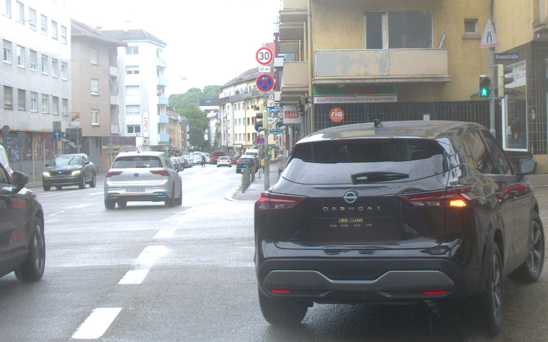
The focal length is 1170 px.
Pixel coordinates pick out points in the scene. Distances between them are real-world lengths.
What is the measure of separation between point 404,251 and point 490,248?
0.58 meters

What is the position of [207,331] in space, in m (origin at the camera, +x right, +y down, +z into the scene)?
(-0.50, 1.20, 8.83)

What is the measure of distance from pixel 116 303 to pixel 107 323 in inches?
39.6

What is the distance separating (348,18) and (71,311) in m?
30.0

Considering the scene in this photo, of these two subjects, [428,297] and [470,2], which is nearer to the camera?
[428,297]

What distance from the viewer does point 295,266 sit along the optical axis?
8176 millimetres

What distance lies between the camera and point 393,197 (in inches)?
316

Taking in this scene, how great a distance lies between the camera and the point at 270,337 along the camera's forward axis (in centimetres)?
823

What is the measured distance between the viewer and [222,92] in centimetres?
3738

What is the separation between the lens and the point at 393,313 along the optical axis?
810cm

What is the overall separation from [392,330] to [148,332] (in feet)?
6.49

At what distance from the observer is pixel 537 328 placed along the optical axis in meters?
9.10

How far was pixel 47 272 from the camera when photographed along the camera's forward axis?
12376mm

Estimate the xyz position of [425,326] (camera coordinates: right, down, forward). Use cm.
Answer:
(107, 110, 830)

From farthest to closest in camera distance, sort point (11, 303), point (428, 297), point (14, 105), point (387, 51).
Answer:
point (14, 105)
point (387, 51)
point (11, 303)
point (428, 297)

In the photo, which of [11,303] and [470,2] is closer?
[11,303]

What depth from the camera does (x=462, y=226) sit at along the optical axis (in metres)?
7.96

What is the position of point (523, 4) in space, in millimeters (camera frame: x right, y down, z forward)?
(7666, -5086, 35779)

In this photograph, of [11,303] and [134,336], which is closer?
[134,336]

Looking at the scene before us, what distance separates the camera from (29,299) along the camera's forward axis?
1126 centimetres

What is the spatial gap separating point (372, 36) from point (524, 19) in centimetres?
553

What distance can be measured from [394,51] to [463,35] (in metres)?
2.77

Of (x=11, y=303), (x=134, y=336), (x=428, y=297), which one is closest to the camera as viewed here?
(x=428, y=297)
